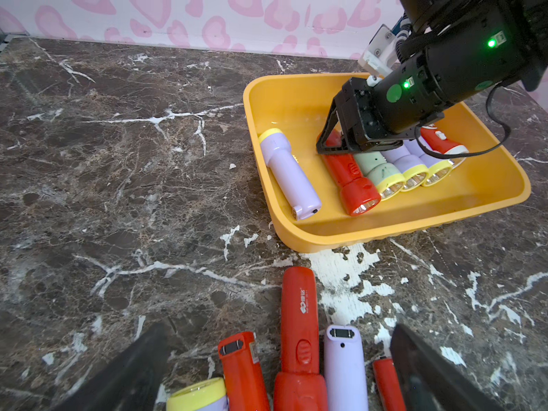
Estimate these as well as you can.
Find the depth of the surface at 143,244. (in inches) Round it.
10 in
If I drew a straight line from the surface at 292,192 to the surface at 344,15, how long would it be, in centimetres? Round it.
44 cm
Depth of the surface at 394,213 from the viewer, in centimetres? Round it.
33 cm
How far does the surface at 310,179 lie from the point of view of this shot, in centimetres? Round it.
34 cm
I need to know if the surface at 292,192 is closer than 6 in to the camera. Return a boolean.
false
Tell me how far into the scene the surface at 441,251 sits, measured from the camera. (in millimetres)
310 mm
